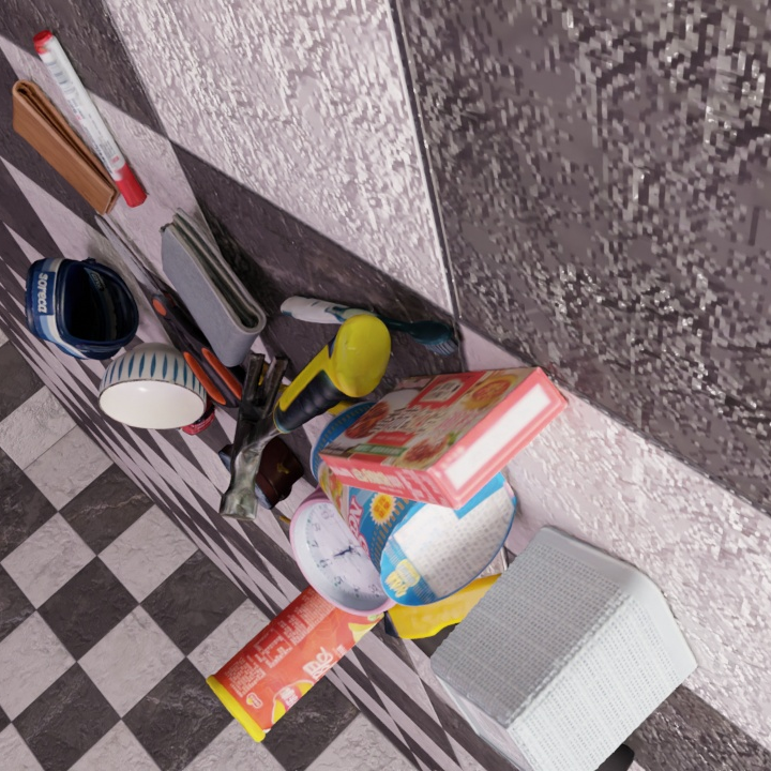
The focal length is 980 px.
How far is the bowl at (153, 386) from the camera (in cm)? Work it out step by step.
Edges: (98, 395), (208, 395)
True size ≈ 12.0 cm
Size in pixels = 208 - 98 = 110 px
Depth = focal length * true size / size in pixels = 980 * 12.0 / 110 = 106.9 cm
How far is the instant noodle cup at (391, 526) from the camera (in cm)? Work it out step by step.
Edges: (352, 405), (463, 588)
True size ≈ 13.5 cm
Size in pixels = sqrt((463 - 352)^2 + (588 - 405)^2) = 214 px
Depth = focal length * true size / size in pixels = 980 * 13.5 / 214 = 61.8 cm
